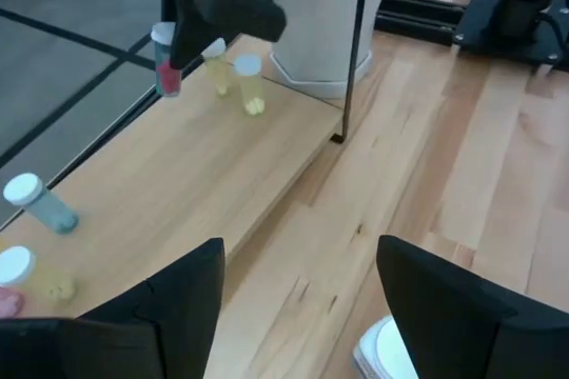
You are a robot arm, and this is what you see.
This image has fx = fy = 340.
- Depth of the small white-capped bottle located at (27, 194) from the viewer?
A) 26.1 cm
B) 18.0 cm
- A
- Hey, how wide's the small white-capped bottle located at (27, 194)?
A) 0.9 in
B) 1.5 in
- A
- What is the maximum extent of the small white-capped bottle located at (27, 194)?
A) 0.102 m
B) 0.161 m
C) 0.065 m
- C
